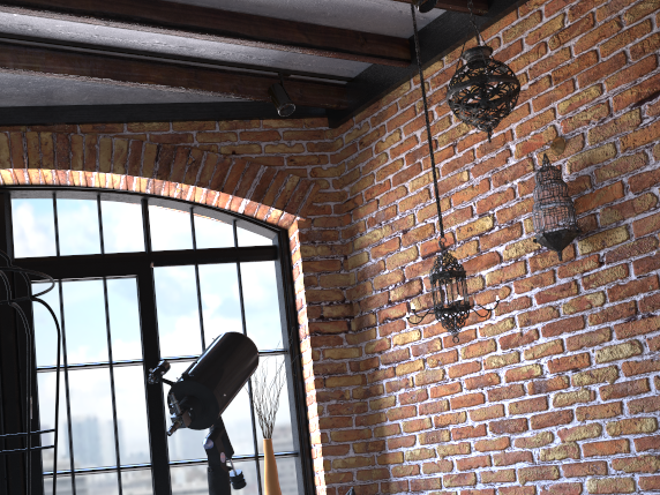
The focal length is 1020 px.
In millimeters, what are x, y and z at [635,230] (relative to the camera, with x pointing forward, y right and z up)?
(3636, 1049, 56)

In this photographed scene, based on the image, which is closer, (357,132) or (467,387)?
(467,387)

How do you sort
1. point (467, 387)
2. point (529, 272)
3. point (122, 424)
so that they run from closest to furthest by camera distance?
point (529, 272) → point (467, 387) → point (122, 424)

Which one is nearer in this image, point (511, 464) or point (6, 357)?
point (511, 464)

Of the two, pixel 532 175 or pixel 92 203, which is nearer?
pixel 532 175

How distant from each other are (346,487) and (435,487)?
20.9 inches

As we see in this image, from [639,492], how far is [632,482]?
0.04m

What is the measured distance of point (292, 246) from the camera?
5226mm

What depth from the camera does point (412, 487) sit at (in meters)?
4.62

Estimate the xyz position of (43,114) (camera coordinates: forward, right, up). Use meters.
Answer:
(4.89, -1.38, 0.64)

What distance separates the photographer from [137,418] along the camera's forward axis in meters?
41.5

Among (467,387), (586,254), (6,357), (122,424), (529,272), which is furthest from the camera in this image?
(122,424)

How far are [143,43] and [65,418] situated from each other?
38657mm

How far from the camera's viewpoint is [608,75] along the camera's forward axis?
149 inches

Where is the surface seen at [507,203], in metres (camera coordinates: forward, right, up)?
(4.19, 0.71, 0.17)

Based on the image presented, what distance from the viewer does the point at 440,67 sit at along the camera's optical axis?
15.0 feet

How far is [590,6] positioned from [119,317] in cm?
3994

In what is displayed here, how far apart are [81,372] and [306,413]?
38.0m

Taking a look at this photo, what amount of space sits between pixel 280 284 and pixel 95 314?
3825 centimetres

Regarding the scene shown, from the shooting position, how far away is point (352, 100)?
506cm

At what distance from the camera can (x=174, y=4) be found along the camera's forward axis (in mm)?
4078

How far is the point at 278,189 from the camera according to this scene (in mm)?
5095

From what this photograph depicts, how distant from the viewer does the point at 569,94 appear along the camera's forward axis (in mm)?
3929
